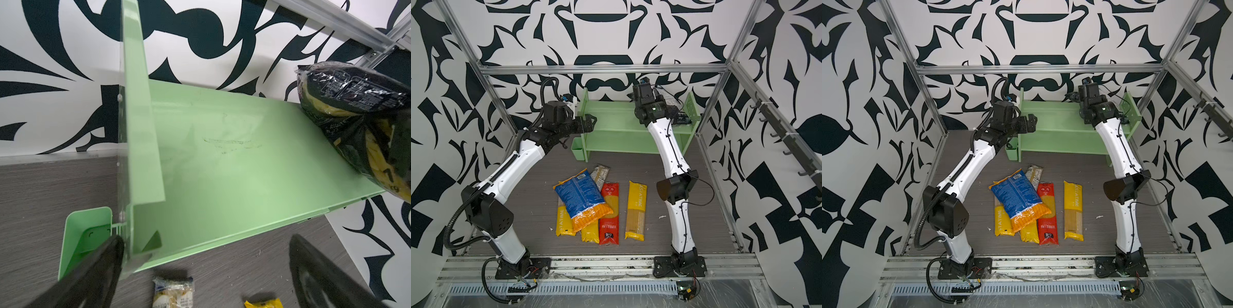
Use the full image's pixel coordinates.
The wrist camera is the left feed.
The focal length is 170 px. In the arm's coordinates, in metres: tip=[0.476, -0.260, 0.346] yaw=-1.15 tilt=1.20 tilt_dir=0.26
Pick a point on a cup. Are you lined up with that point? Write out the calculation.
Cup: at (85, 234)
Where the gripper would land if it went straight down: (140, 288)
Error right in the image ≈ -0.118 m
Error up in the image ≈ 0.074 m
Image right, in the arm's axes = (cos(yaw), sin(yaw)) = (cos(-1.15), sin(-1.15)) = (0.408, -0.913)
Image up, in the arm's axes = (-sin(yaw), cos(yaw)) = (0.913, 0.408)
Move = error right × image right + error up × image up = -0.118 × (0.408, -0.913) + 0.074 × (0.913, 0.408) = (0.019, 0.138) m
Target = tip + move = (0.476, -0.260) + (0.019, 0.138) = (0.495, -0.122) m
Distance to move = √(0.019² + 0.138²) = 0.139 m
Lined up (within 0.02 m)? 0.139 ≥ 0.02, so no
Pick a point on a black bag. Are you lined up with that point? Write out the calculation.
Black bag: at (346, 88)
Where the gripper would land if it went straight down: (140, 288)
Error right in the image ≈ 0.206 m
Error up in the image ≈ 0.195 m
Image right, in the arm's axes = (cos(yaw), sin(yaw)) = (cos(-1.15), sin(-1.15)) = (0.408, -0.913)
Image up, in the arm's axes = (-sin(yaw), cos(yaw)) = (0.913, 0.408)
Move = error right × image right + error up × image up = 0.206 × (0.408, -0.913) + 0.195 × (0.913, 0.408) = (0.262, -0.109) m
Target = tip + move = (0.476, -0.260) + (0.262, -0.109) = (0.738, -0.369) m
Distance to move = √(0.262² + (-0.109)²) = 0.284 m
Lined up (within 0.02 m)? 0.284 ≥ 0.02, so no
